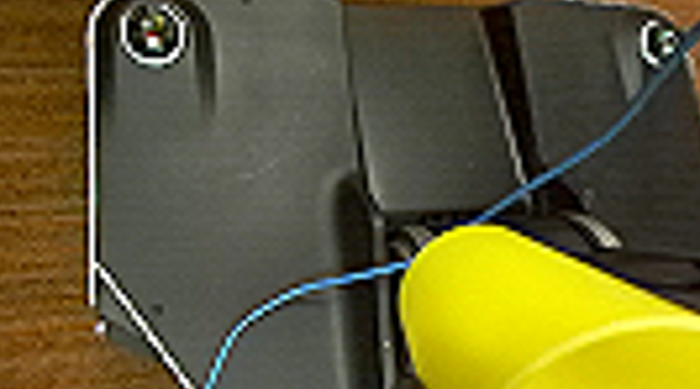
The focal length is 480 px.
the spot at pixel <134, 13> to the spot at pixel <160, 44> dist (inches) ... 1.3
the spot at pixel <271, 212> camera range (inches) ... 16.0
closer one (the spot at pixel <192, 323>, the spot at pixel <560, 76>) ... spot at pixel <192, 323>
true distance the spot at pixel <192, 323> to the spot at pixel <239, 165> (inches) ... 5.3
